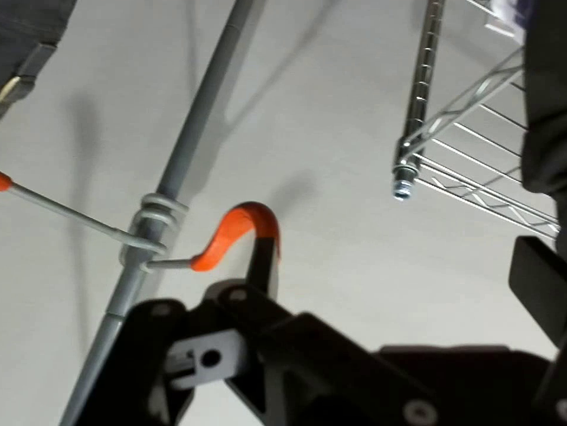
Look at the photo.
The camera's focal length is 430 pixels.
What's the depth to the orange-coated hook at x=248, y=218, in inches? Tell me briefly.
=> About 11.4 inches.
Which one is closer up, the point at x=476, y=168 or the point at x=93, y=249? Tell me briefly.
=> The point at x=93, y=249, it seems.
Is the point at x=538, y=242 farther from the camera than the point at x=310, y=41, or is it the other way around? Tell me briefly.
=> The point at x=310, y=41 is further away.
What's the spatial distance between the point at x=476, y=168 and the orange-coated hook at x=248, y=218, in inches? Tell me briefly.
=> Roughly 27.3 inches.
